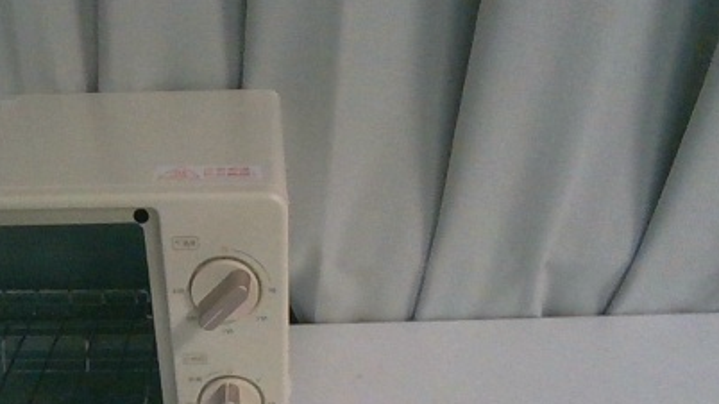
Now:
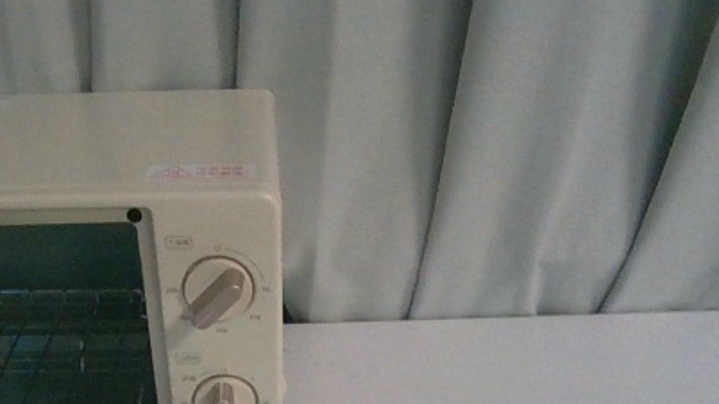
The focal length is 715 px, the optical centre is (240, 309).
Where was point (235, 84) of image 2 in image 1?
[241, 86]
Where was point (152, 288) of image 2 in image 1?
[159, 289]
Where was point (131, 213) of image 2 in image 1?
[138, 214]
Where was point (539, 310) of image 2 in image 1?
[544, 311]
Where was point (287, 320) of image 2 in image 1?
[293, 321]
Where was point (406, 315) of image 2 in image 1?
[412, 316]
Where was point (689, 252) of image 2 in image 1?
[696, 254]
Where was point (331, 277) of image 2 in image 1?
[337, 278]
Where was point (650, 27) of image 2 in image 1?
[657, 28]
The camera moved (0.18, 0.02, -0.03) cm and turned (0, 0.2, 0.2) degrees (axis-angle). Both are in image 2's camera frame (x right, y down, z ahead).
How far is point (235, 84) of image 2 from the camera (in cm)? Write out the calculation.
Match in image 1: (241, 86)
Lens distortion: small
Without the rotation = (241, 86) rotated by (0, -0.2, -0.2) degrees = (238, 86)
Parallax in x = 238 - 235 = 3 px, too small to triangulate
Depth ~ 49.4 cm
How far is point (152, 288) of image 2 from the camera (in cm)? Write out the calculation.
Match in image 1: (159, 289)
Lens distortion: small
Without the rotation = (159, 289) rotated by (0, -0.2, -0.2) degrees = (156, 289)
Parallax in x = 156 - 152 = 4 px, too small to triangulate
Depth ~ 36.3 cm
